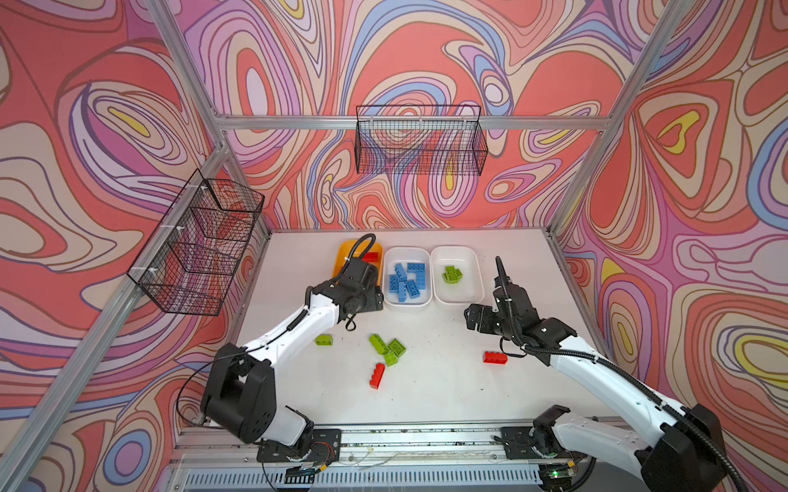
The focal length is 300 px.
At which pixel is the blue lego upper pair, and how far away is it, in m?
(401, 275), 1.064 m
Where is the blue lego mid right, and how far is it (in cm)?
(411, 267), 108.8 cm
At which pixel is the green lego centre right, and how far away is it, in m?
(454, 279), 1.038 m
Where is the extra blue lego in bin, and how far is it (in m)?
(421, 276), 1.078 m
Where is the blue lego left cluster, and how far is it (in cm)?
(393, 280), 105.1 cm
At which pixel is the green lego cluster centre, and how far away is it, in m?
(392, 352), 0.890 m
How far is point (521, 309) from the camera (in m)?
0.62
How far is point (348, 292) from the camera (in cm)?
61.1
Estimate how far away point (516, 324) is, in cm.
61.2
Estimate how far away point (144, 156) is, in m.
0.68
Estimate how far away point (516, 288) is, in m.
0.64
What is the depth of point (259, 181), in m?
1.09
